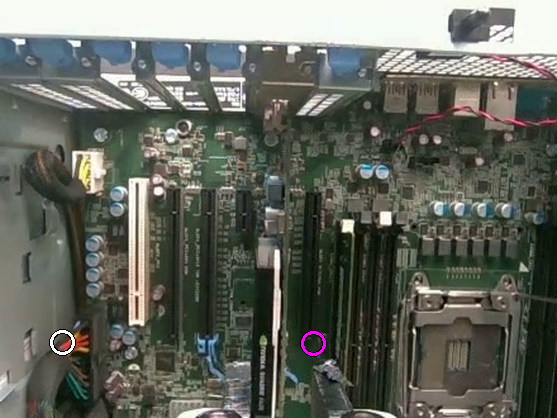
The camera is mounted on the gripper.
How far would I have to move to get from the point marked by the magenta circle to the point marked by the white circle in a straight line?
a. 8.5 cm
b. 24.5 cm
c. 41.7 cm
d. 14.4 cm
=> d
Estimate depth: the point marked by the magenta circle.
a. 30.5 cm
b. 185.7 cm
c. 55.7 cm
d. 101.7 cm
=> a
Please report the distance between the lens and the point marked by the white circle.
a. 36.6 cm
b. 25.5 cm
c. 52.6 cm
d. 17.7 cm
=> b
